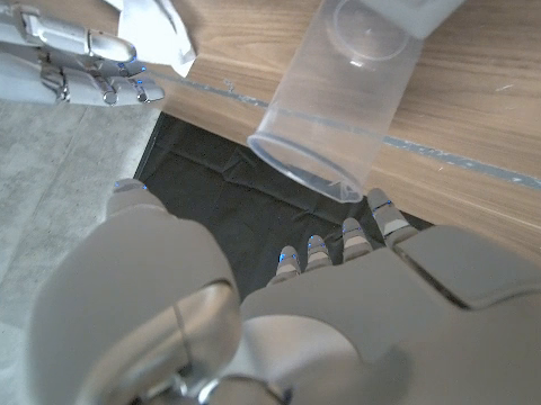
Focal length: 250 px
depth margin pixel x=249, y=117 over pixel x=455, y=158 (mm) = 211
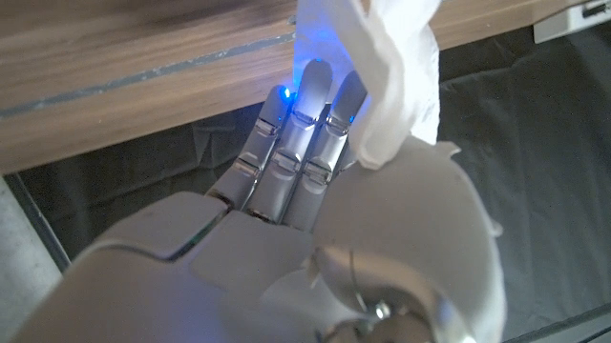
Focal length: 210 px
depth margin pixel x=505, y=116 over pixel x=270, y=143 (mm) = 440
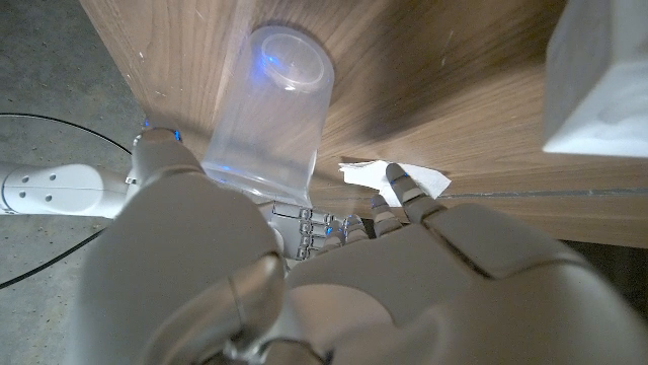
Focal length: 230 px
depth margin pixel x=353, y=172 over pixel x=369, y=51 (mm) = 212
